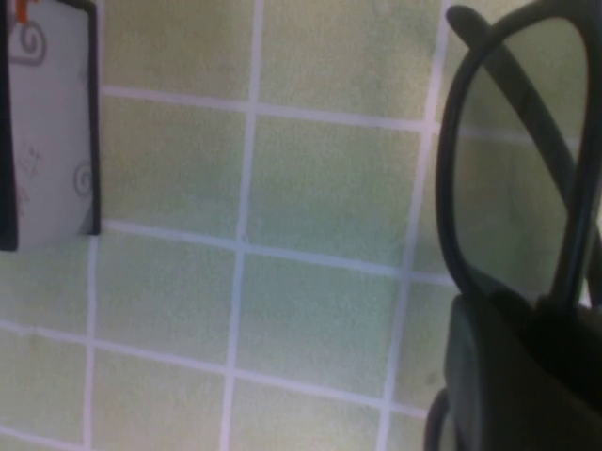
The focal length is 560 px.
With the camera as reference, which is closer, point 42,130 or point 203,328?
point 42,130

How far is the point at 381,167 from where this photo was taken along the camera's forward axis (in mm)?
156

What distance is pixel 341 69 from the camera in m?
0.154

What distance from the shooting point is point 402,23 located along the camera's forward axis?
0.148 meters

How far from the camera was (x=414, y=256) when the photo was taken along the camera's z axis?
0.517 ft

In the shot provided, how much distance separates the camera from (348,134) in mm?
156

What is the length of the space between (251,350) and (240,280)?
0.073 ft

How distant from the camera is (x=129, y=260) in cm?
17.8

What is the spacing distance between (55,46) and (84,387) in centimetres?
10.8

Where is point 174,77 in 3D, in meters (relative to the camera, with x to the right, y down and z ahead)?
(-0.034, -0.045, 0.165)

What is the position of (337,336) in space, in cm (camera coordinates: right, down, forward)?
(1.3, 3.1, 16.6)

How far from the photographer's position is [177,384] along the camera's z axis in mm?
181

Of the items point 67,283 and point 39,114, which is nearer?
point 39,114

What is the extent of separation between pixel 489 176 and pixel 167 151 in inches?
3.60

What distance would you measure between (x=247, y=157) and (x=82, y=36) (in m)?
0.059

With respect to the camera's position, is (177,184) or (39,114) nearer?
(39,114)

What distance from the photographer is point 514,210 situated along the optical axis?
0.147m

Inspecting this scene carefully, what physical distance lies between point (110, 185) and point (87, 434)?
0.085 m

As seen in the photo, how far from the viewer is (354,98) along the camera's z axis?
154mm

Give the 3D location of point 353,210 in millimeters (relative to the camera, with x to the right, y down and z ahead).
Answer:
(17, -6, 159)

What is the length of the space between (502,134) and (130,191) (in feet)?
0.355
